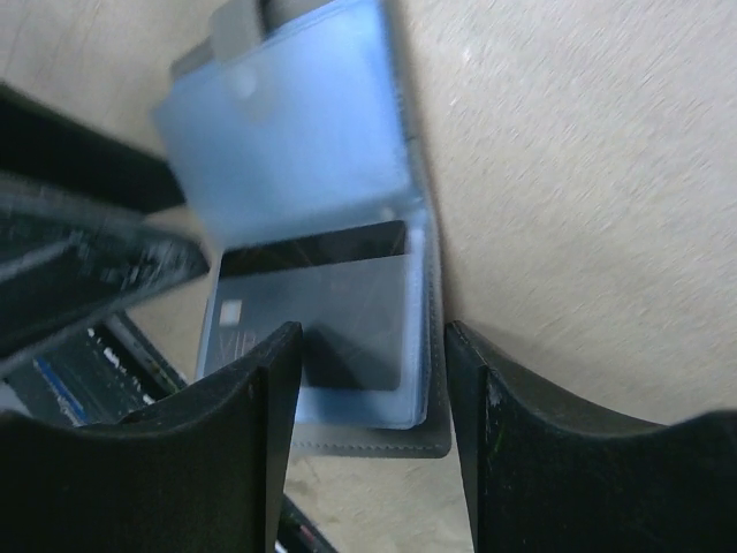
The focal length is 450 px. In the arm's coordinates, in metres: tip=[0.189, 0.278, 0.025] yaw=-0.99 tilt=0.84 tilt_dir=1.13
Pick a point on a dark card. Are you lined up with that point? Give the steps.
Dark card: at (328, 312)
Where the gripper would land if it went straight down: (372, 330)
Gap right in the image ≈ -0.016 m
Gap up in the image ≈ 0.005 m
Image right, in the arm's axes = (cos(yaw), sin(yaw)) = (cos(-0.99), sin(-0.99)) = (0.549, -0.836)
Image up, in the arm's axes = (-sin(yaw), cos(yaw)) = (0.836, 0.549)
Move = gap right * image right + gap up * image up = -0.016 * (0.549, -0.836) + 0.005 * (0.836, 0.549) = (-0.005, 0.016) m
New position = tip + move = (0.189, 0.278) + (-0.005, 0.016) = (0.184, 0.294) m
Distance to move = sqrt((-0.005)^2 + 0.016^2) = 0.017 m
Lined up (within 0.02 m)? 0.017 < 0.02, so yes
